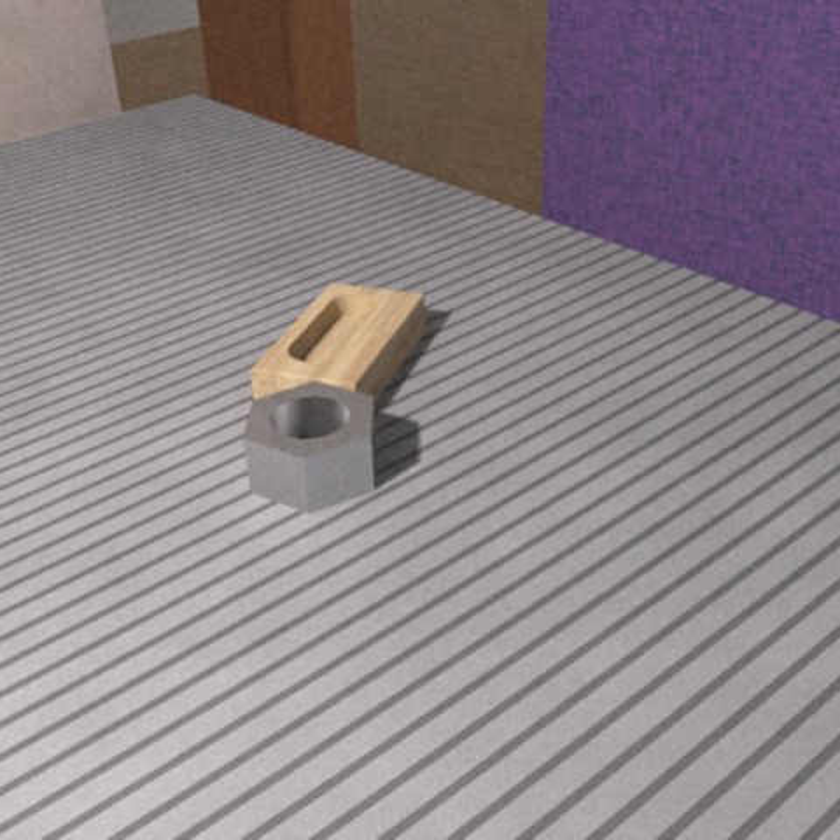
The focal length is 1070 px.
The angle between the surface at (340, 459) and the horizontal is 90°.
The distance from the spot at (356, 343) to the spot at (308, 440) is 6.8 centimeters.
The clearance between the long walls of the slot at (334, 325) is 1.9 centimeters.
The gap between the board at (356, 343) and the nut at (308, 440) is 0.8 centimeters.
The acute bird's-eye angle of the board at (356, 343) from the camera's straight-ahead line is 20°.
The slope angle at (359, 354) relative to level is 0°.
